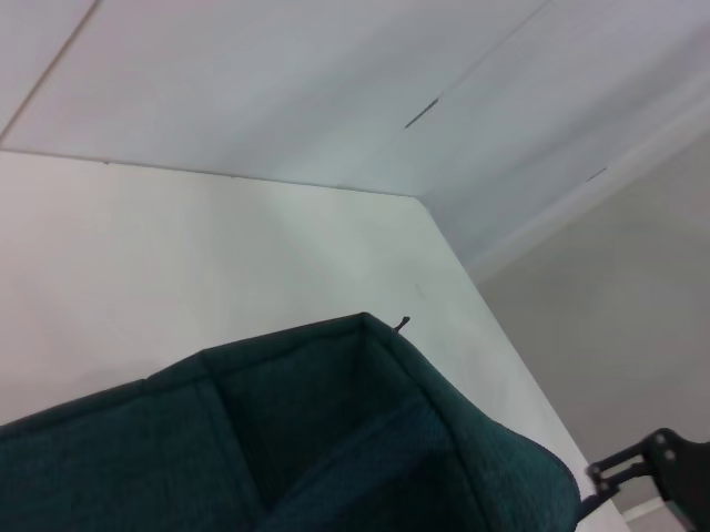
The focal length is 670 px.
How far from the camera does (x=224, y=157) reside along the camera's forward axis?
1.877 feet

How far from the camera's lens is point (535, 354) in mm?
1582

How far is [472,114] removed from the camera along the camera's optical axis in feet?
2.43

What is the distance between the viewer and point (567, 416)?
5.126 ft

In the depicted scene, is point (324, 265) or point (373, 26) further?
point (324, 265)

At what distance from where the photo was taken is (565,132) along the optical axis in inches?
37.13

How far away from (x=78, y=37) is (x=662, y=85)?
0.83 meters

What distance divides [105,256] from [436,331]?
1.321ft

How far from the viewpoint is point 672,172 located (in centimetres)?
142.8

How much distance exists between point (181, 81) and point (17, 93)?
10.3cm

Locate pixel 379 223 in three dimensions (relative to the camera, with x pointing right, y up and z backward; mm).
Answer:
(37, 54, -788)

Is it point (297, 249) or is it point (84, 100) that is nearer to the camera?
point (84, 100)

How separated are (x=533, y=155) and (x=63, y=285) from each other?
28.84 inches

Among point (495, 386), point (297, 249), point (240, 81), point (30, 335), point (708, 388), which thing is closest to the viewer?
point (30, 335)

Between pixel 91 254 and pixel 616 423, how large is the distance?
1.37m

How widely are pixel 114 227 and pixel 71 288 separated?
0.226ft

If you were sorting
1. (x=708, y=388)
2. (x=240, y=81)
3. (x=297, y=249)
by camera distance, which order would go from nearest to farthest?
(x=240, y=81) → (x=297, y=249) → (x=708, y=388)

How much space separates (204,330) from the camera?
0.47 m

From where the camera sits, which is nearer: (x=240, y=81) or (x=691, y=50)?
(x=240, y=81)

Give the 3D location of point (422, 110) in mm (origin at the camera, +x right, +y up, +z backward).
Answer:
(73, 158, -670)

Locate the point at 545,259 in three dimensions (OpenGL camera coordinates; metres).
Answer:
(0.451, 0.021, -1.552)

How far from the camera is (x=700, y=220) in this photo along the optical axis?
1414 millimetres

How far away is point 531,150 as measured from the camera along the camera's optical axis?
94.8 cm
